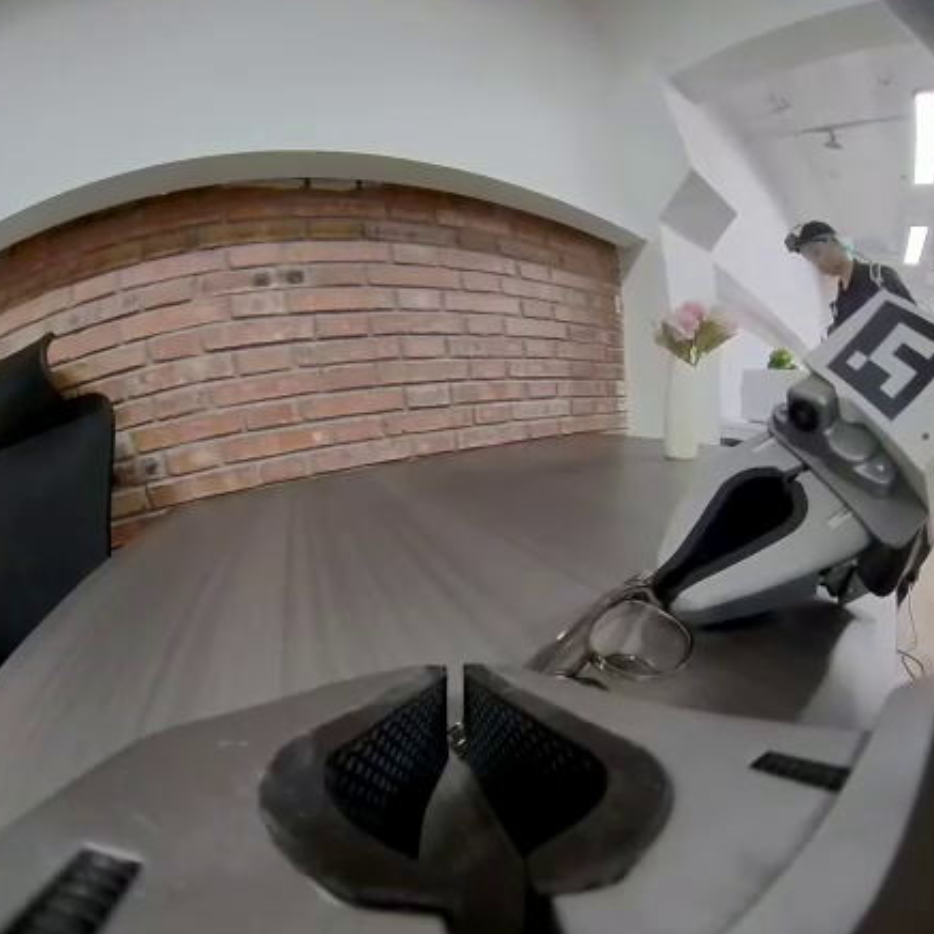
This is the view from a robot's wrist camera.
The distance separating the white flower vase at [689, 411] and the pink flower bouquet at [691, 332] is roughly 15 cm.
